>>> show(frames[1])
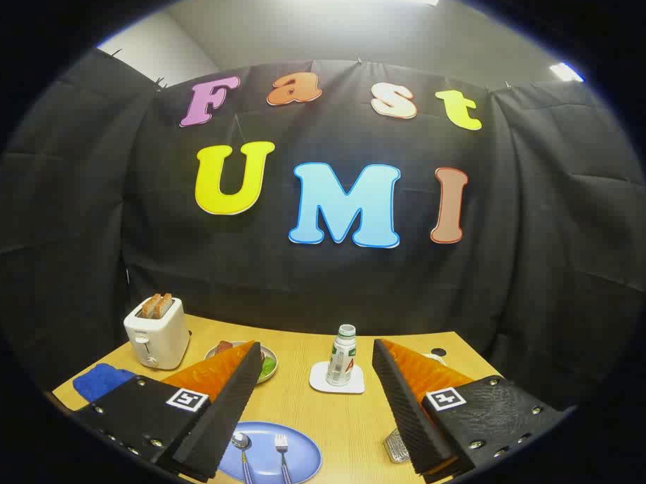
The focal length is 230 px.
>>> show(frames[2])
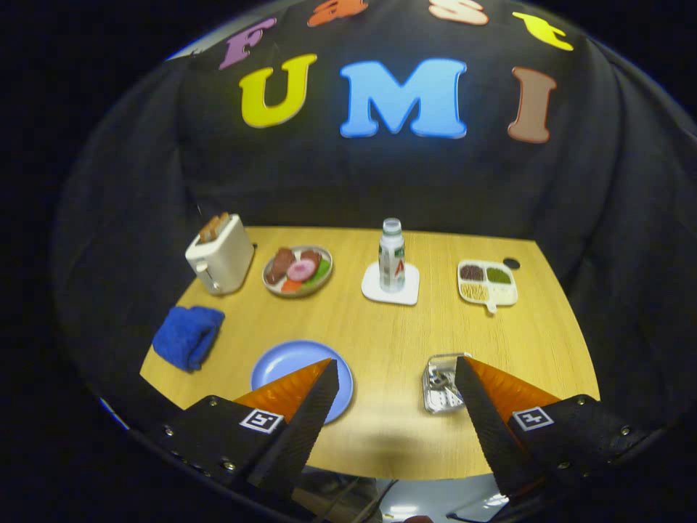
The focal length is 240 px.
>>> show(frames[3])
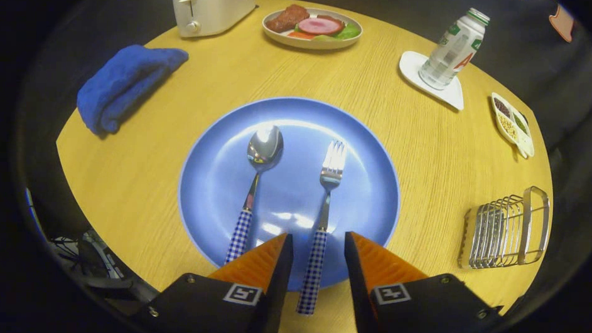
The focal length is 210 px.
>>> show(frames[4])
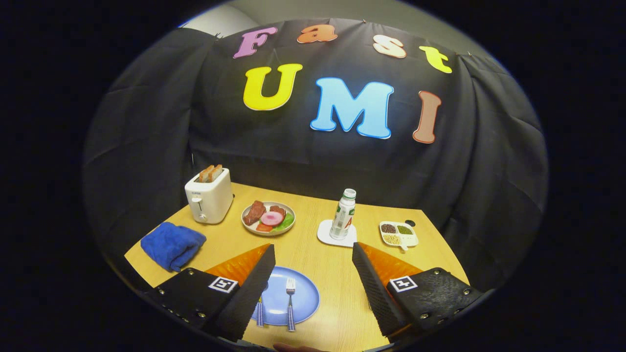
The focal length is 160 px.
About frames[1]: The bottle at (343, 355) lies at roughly 44.4 cm from the camera.
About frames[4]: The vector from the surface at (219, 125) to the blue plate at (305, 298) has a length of 96.0 cm.
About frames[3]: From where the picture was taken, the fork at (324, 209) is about 18.2 cm away.
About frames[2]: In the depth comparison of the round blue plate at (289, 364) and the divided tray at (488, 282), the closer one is the round blue plate.
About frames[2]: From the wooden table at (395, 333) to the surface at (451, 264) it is 29.2 cm.
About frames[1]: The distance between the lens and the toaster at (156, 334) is 40.4 cm.
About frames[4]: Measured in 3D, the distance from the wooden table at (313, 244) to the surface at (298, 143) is 49.0 cm.
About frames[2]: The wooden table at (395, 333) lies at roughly 46.3 cm from the camera.
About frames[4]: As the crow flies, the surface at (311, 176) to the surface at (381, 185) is 33.2 cm.
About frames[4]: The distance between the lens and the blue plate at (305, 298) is 27.5 cm.
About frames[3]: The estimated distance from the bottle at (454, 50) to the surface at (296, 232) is 36.1 cm.
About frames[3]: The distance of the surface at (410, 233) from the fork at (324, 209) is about 9.6 cm.
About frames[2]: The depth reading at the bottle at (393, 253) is 46.7 cm.
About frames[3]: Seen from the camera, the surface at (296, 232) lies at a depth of 17.5 cm.
